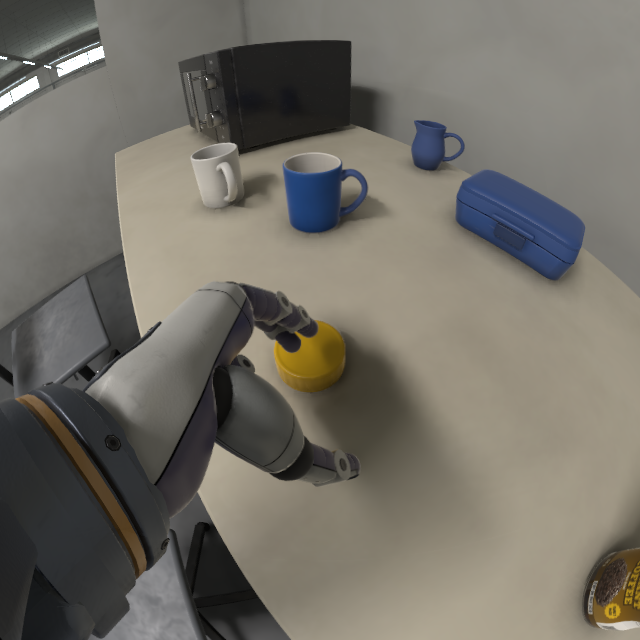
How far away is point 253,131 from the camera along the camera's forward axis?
0.62 m

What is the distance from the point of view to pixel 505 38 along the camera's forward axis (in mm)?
392

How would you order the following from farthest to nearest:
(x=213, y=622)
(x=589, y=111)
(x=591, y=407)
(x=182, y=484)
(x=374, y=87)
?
(x=374, y=87), (x=213, y=622), (x=589, y=111), (x=591, y=407), (x=182, y=484)

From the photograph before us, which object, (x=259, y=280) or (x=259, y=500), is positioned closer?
(x=259, y=500)

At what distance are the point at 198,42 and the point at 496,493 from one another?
6.696 ft

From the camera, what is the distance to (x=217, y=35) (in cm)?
110.1

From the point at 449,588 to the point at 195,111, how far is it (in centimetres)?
96.0

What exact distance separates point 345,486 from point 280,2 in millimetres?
1698

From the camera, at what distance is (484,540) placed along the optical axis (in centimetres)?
17.7

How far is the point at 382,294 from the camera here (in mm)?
345

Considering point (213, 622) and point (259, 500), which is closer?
point (259, 500)

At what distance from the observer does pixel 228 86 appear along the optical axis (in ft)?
1.67

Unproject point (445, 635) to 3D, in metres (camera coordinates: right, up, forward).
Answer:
(0.095, -0.239, 0.128)

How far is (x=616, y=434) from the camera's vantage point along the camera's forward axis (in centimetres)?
21.0

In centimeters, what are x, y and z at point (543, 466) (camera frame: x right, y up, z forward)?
(20.8, -13.6, 20.8)

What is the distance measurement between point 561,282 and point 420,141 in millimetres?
386

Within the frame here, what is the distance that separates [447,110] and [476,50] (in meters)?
0.21

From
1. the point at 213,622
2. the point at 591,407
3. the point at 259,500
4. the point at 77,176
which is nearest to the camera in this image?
the point at 259,500

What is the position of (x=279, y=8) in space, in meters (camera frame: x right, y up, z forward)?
(-0.185, 1.425, 0.870)

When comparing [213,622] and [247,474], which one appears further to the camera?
[213,622]

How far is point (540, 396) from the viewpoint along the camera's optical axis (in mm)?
253

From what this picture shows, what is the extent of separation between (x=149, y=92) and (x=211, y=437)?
1874mm

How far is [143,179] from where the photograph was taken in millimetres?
616
